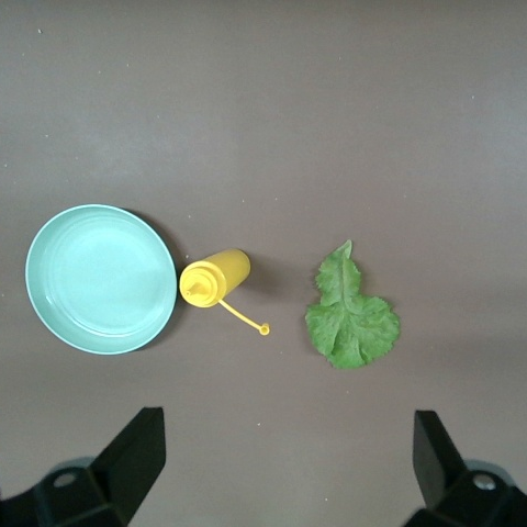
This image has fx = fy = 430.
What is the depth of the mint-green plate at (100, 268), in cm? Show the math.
True size ≈ 19.6 cm
Edge pixels: (101, 205), (101, 354)
Size in pixels = 354 − 205 = 149 px
Depth = focal length × true size ÷ size in pixels = 430 × 19.6 ÷ 149 = 56.6 cm
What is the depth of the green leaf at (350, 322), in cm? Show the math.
True size ≈ 14.1 cm
Edge pixels: (318, 271), (373, 359)
Size in pixels = √((373 − 318)² + (359 − 271)²) = 104 px
Depth = focal length × true size ÷ size in pixels = 430 × 14.1 ÷ 104 = 58.3 cm
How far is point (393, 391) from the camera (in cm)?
58.3
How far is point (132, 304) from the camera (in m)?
0.568
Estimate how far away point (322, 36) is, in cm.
51.6
